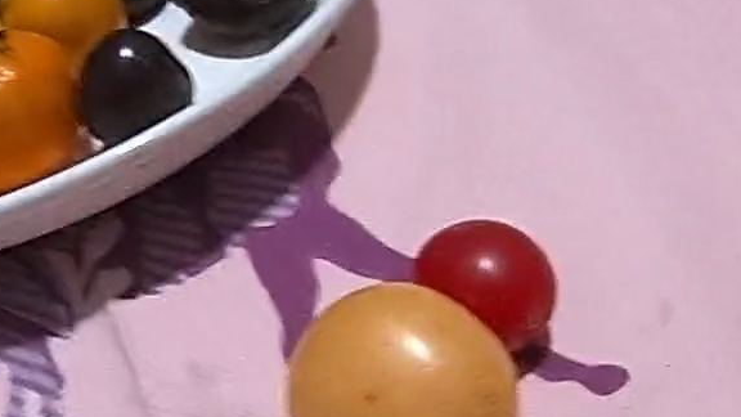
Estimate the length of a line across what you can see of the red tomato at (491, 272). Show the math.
Actual size ≈ 3.0 cm
Edge pixels: (437, 232), (551, 318)
Size in pixels = √((551 − 437)² + (318 − 232)²) = 143 px
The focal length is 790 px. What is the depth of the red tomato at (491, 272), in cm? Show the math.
Depth = focal length × actual size ÷ size in pixels = 790 × 3.0 ÷ 143 = 16.6 cm
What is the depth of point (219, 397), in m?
0.171
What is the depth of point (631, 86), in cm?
22.7
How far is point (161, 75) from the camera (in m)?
0.195
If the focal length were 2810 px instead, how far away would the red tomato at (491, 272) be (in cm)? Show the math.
Depth = focal length × actual size ÷ size in pixels = 2810 × 3.0 ÷ 143 = 59.0 cm
